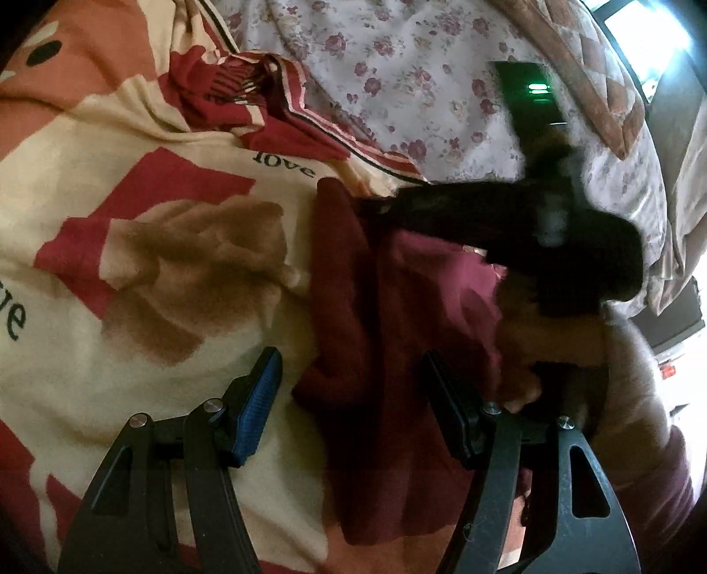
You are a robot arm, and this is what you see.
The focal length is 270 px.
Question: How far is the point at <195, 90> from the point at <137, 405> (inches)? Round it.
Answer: 9

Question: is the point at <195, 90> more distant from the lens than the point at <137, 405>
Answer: Yes.

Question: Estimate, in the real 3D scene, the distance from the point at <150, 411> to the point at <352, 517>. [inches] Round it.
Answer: 4

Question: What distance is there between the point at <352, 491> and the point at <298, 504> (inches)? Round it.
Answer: 1

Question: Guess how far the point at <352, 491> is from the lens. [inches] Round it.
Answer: 4

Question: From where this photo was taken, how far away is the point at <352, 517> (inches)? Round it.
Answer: 3

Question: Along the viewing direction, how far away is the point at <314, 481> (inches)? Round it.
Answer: 4

